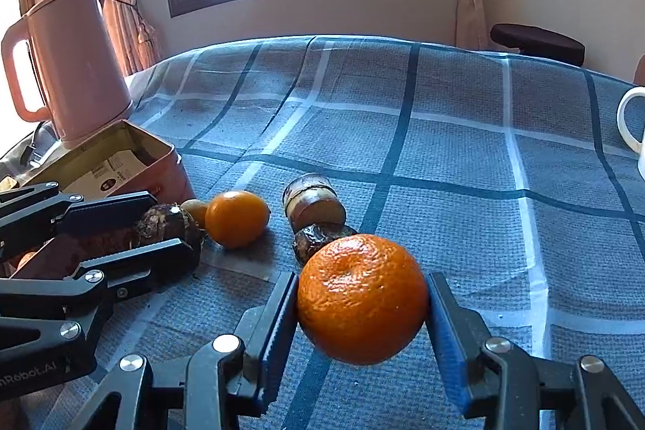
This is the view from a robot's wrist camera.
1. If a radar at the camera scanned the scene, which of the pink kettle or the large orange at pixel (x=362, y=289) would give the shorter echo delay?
The large orange
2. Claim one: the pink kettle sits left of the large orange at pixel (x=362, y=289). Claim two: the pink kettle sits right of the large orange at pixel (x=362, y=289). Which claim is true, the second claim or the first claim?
The first claim
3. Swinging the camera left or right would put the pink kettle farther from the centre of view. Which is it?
Right
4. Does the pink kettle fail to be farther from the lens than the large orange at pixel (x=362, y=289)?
No
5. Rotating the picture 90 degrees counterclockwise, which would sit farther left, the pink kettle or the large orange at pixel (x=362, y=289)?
The pink kettle
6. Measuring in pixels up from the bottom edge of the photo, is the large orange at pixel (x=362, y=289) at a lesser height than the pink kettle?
Yes
